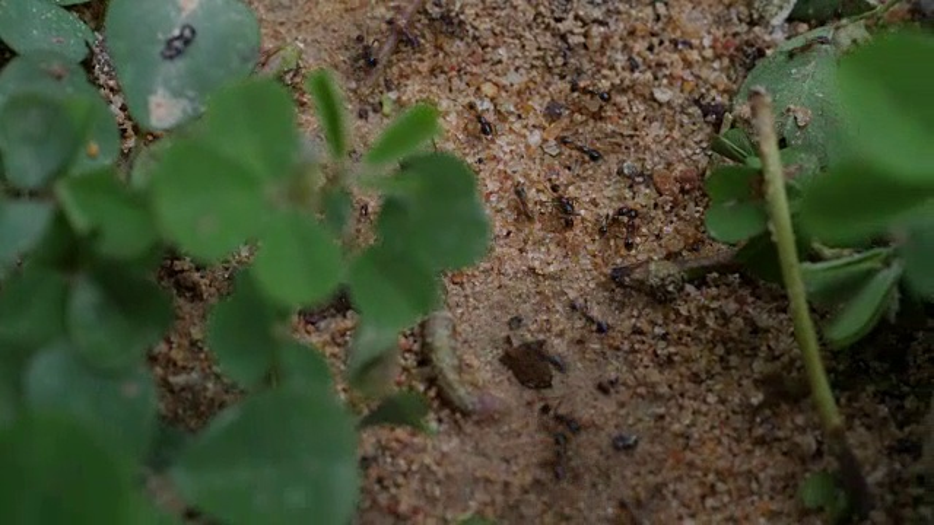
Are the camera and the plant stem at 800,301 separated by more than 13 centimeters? yes
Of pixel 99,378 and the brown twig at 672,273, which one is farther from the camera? the brown twig at 672,273
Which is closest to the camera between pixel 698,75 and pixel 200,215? pixel 200,215
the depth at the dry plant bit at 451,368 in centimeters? 28.3 centimeters
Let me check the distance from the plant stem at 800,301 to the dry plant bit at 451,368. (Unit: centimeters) 5.1 centimeters
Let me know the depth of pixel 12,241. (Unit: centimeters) 24.3 centimeters
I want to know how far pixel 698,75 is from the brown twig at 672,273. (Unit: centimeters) 4.5 centimeters
